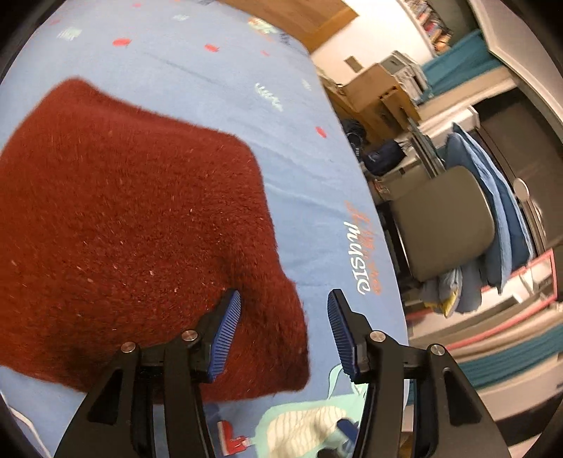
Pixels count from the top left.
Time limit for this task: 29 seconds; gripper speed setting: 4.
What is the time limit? The time limit is 29 seconds.
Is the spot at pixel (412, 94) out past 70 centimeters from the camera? yes
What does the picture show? A dark red fuzzy knitted garment lies on a blue patterned bedspread, with black gripper fingers in front and a grey chair with blue clothes on it in the background.
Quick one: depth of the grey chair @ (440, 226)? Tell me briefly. Around 75.7 centimeters.
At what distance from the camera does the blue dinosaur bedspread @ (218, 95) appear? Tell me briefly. Roughly 35.3 centimeters from the viewpoint.
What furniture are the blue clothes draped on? Chair
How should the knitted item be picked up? Gently pinch a fold and lift
